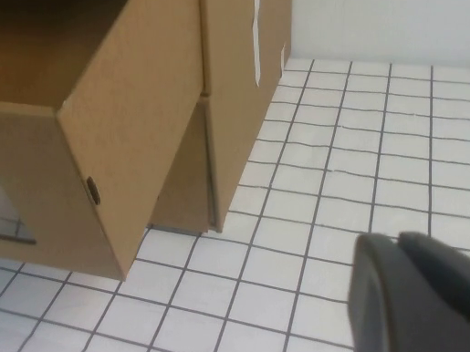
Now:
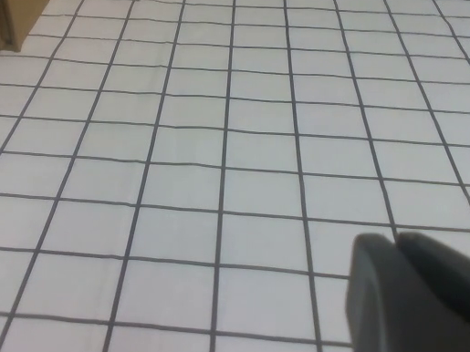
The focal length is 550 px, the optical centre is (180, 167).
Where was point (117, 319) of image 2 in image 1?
out of view
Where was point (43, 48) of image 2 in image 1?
[242, 230]
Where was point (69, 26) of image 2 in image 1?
[265, 202]
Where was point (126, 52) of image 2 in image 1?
[320, 243]
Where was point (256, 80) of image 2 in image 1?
hidden
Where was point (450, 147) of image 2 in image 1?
out of view
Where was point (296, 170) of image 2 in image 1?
out of view
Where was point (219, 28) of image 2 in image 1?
[415, 217]
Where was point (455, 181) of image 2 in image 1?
out of view
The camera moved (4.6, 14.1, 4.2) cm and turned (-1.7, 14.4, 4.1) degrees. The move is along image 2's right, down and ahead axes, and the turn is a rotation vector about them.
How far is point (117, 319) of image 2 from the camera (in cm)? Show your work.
In image 1: out of view, so can't triangulate
Depth by eye ≈ 26.1 cm
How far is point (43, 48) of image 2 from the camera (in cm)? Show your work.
In image 1: (242, 230)
Lens distortion: small
Without the rotation = (242, 230) rotated by (1.7, -14.4, -4.1) degrees = (107, 214)
Shift in y = 214 - 48 = 166 px
Pixels from centre = 214 - 167 = 47 px
Depth = (focal length × move down - pixels from centre × move ahead) / shift = (550 × 14.1 - 47 × 4.2) / 166 = (7755 - 197.4) / 166 = 7557.6 / 166 = 45.5 cm
